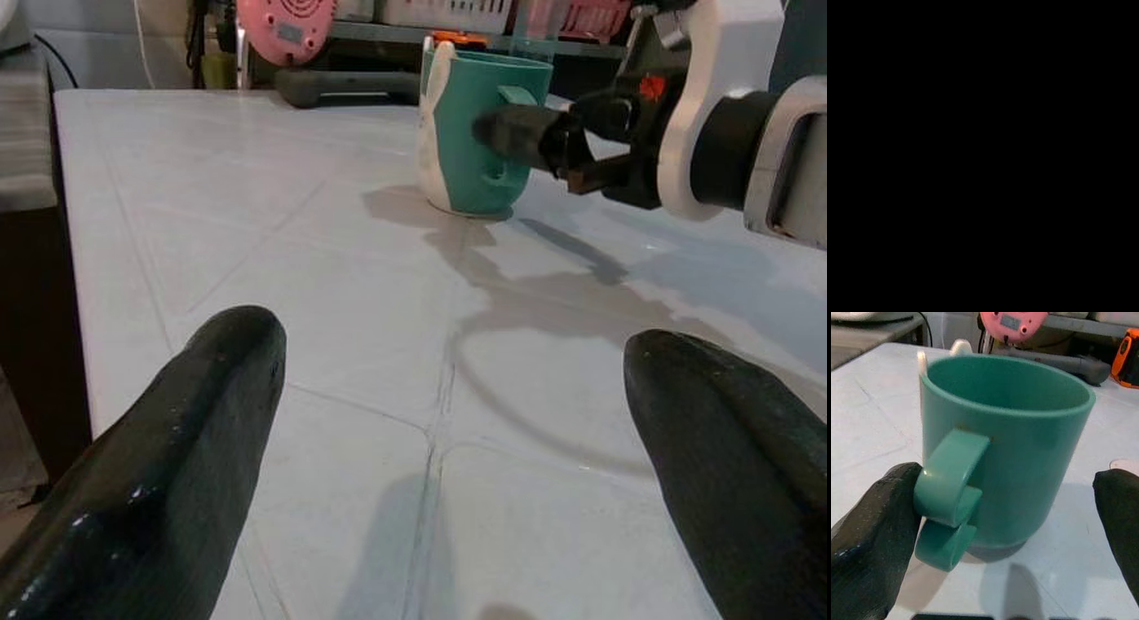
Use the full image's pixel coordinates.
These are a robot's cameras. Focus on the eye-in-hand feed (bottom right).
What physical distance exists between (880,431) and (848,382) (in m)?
0.14

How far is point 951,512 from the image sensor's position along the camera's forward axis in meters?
0.08

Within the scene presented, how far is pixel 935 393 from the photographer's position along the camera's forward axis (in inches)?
3.81

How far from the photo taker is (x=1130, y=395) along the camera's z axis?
0.43 meters

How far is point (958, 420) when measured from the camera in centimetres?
9.4

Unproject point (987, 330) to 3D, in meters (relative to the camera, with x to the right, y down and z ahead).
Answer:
(0.005, -0.249, 0.472)

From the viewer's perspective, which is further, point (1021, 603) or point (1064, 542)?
point (1064, 542)

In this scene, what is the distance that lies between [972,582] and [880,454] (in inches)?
5.49

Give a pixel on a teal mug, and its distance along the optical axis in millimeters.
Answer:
(1003, 450), 96 millimeters

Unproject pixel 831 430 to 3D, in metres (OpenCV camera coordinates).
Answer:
(-0.147, -0.034, 0.247)

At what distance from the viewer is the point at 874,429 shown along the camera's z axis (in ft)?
0.85

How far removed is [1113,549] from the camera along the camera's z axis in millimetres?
89

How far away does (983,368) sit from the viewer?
0.15 metres

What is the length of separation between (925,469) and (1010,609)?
0.10 m

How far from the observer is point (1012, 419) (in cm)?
8.8

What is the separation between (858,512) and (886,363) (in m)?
0.43

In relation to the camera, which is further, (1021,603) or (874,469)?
(874,469)

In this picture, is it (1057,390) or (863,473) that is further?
(863,473)
